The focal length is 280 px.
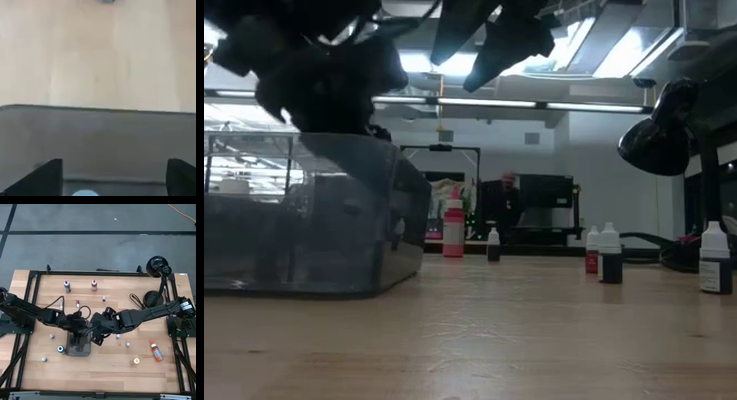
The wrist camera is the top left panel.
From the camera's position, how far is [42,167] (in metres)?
0.091

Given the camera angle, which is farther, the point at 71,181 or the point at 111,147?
the point at 71,181

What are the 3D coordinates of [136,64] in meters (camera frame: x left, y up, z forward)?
(-0.029, 0.026, 0.225)

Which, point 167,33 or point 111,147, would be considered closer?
point 111,147

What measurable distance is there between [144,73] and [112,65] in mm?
25

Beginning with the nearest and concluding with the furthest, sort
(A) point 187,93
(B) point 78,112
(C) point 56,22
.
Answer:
1. (B) point 78,112
2. (A) point 187,93
3. (C) point 56,22

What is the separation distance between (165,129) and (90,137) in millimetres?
33

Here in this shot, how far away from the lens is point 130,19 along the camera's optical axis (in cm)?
24.6

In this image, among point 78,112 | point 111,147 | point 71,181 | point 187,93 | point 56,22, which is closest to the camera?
point 78,112

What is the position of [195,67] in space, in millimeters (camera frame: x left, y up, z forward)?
(-77, 24, 229)

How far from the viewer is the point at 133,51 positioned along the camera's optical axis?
0.230 m

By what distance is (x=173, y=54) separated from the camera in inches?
9.16

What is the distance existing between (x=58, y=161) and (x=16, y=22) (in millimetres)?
166

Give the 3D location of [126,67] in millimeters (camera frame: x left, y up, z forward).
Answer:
(-22, 23, 222)

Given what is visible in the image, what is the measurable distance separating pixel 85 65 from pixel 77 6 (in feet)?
0.200

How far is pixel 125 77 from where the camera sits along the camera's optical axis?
21.7 cm

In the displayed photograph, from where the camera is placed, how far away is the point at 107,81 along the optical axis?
0.704 ft

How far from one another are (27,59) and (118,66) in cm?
7.0

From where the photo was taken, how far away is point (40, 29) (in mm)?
232

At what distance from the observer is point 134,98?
21.0cm

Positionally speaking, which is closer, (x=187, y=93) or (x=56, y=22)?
(x=187, y=93)

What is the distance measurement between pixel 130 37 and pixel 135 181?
12.0 cm

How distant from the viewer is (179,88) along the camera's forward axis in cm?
21.8
